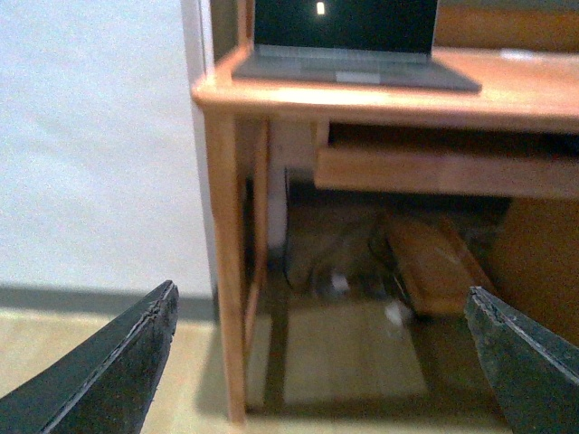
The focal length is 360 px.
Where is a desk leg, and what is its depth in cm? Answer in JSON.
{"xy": [226, 180], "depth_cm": 46.2}
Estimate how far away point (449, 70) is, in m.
0.484
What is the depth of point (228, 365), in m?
0.689
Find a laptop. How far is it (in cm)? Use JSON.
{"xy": [355, 51], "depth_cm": 58.7}
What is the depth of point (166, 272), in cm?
94.7
